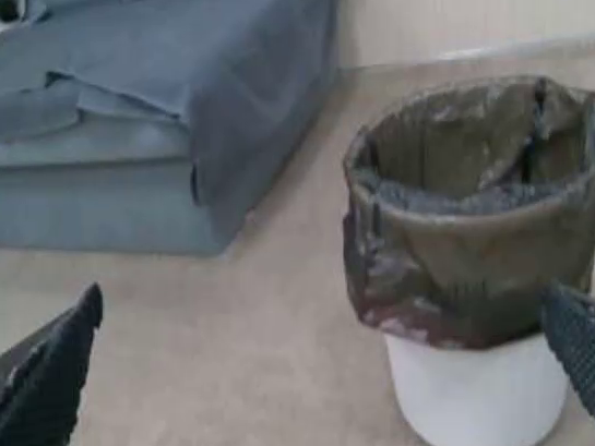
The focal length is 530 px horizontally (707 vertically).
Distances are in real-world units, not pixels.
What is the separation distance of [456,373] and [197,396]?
0.38 metres

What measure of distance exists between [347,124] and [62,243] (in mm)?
721

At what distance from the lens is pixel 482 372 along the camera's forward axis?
514 mm

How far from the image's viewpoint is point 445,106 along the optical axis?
0.64 metres

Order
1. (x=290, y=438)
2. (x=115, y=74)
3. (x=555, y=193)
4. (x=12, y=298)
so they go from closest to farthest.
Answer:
(x=555, y=193) < (x=290, y=438) < (x=115, y=74) < (x=12, y=298)

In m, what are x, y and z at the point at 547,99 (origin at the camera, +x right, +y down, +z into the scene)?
(0.261, -0.096, 0.586)

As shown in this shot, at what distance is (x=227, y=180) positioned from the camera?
1.00 meters

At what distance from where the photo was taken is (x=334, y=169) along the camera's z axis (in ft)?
3.95

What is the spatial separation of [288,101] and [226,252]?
0.31 metres

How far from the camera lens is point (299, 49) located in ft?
4.10

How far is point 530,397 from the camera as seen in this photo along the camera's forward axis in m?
0.53

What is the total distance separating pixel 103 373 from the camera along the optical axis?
0.83m

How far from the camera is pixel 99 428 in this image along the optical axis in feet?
2.44

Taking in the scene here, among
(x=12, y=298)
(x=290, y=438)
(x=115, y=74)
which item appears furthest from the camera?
(x=12, y=298)

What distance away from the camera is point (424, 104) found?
2.091ft

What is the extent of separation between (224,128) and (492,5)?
35.43 inches

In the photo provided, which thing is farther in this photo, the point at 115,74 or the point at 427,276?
the point at 115,74

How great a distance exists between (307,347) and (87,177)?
573 mm

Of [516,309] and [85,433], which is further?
[85,433]

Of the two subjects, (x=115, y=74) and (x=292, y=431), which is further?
(x=115, y=74)

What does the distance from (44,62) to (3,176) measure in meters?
0.22

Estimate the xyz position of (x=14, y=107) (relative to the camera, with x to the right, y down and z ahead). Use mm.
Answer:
(-554, -169, 1030)

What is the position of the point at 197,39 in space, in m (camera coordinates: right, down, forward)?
(-0.190, -0.254, 1.014)
